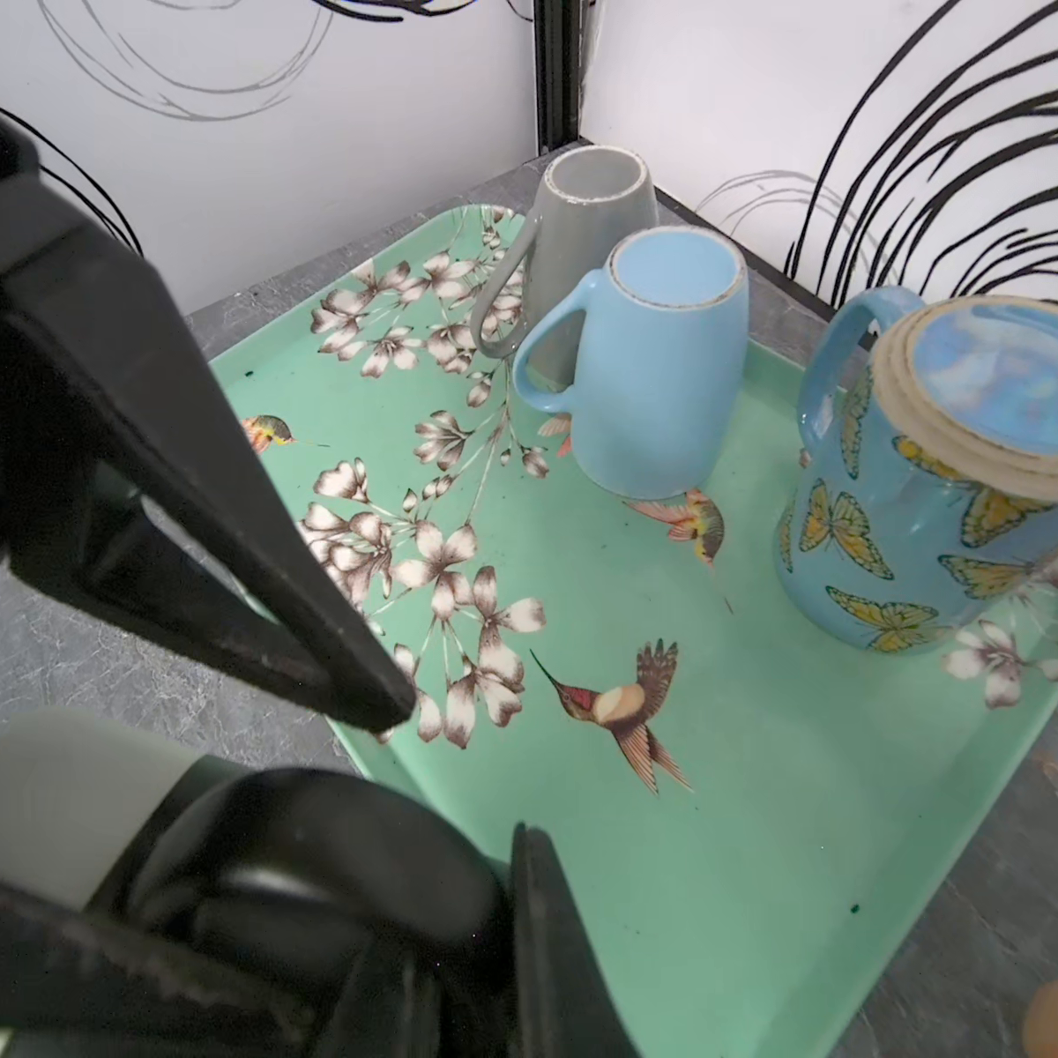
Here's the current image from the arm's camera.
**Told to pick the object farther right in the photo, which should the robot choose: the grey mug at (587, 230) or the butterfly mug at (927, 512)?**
the butterfly mug

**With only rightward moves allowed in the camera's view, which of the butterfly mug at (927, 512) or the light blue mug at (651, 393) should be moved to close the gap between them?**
the light blue mug

